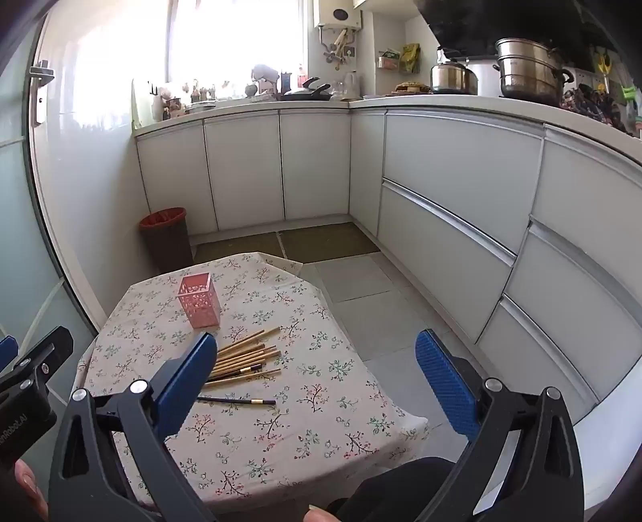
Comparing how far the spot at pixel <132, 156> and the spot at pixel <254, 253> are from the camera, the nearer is the spot at pixel <254, 253>.
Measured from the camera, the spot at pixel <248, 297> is 601 mm away.
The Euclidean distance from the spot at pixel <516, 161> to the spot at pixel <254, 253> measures 772 mm.
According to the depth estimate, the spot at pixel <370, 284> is 1065 mm from the camera.
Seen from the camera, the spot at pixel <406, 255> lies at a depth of 991 mm.
